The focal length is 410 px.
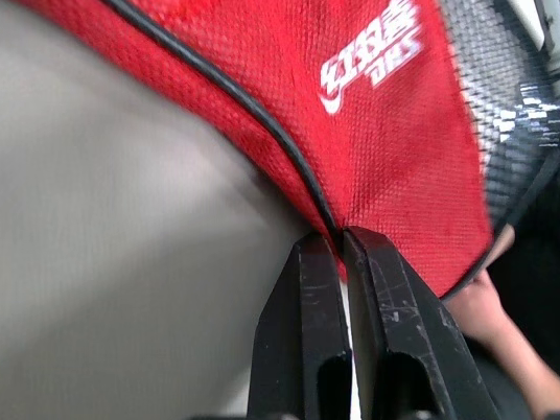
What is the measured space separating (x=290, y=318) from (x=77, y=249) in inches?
1.61

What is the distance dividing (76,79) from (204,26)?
0.03 metres

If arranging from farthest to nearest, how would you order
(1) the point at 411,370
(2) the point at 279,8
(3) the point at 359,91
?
1. (3) the point at 359,91
2. (2) the point at 279,8
3. (1) the point at 411,370

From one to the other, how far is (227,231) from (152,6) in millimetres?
48

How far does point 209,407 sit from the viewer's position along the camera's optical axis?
0.09 meters

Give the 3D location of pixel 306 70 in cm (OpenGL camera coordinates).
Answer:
(0.6, 3.2, -9.2)

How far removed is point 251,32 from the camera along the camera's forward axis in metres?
0.07

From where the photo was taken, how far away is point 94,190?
0.254 feet

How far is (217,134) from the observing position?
9.0cm

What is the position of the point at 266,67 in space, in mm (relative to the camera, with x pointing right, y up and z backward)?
(-2, 27, -77)

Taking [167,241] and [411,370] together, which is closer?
[411,370]

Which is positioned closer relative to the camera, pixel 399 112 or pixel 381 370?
pixel 381 370

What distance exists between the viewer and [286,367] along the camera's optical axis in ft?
0.20

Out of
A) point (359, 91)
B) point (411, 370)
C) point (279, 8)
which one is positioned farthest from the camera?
point (359, 91)

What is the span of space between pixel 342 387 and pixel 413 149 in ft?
0.26

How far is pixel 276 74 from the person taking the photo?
0.08 metres

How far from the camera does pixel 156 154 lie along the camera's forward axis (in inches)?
3.25

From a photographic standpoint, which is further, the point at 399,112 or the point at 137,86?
the point at 399,112

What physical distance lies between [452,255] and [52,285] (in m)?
0.12

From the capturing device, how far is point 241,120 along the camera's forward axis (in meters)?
0.08

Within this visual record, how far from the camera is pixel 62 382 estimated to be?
0.242 ft

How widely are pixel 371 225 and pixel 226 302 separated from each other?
0.04 m

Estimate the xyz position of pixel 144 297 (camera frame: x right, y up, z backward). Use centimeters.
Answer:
(-2.7, -1.7, -8.3)
